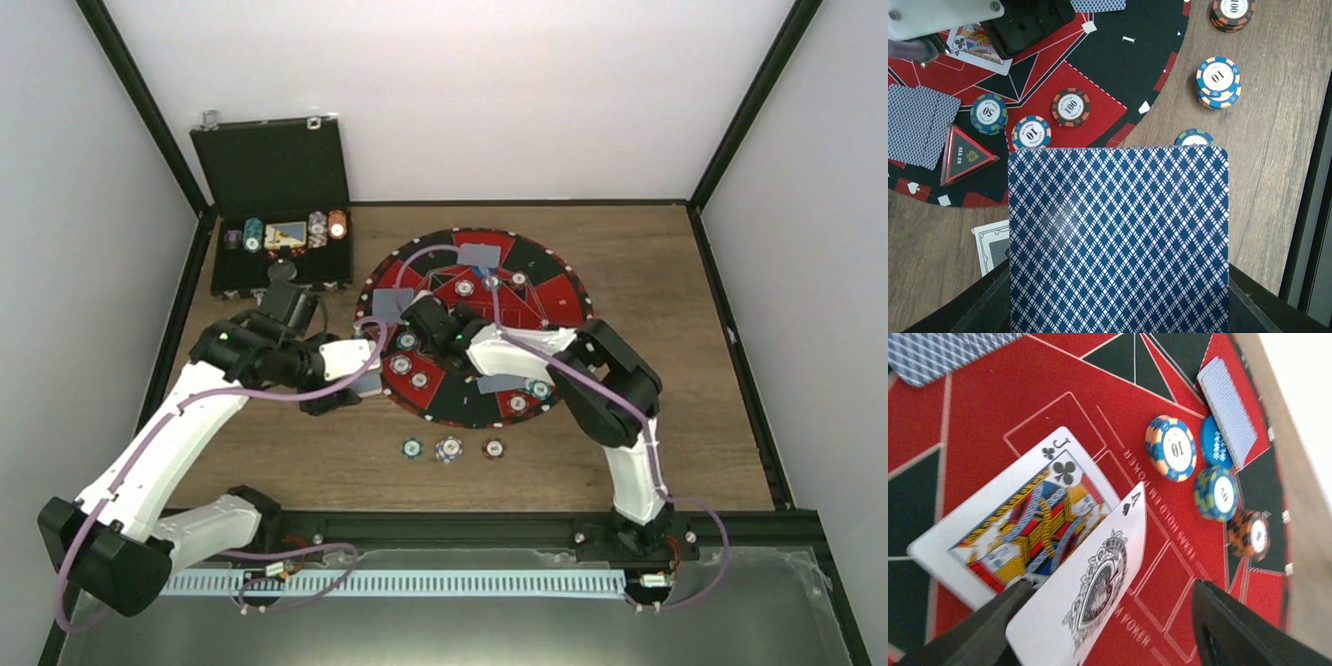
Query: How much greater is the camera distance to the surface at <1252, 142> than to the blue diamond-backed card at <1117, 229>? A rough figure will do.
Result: 19 cm
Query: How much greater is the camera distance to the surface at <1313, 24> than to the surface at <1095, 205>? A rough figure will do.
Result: 20 cm
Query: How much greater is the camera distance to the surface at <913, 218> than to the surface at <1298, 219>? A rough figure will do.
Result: 4 cm
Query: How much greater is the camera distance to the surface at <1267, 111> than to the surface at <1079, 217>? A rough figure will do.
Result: 19 cm
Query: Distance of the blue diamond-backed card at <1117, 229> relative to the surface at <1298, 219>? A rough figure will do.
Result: 26 cm
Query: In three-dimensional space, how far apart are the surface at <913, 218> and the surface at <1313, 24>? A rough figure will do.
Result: 47 cm
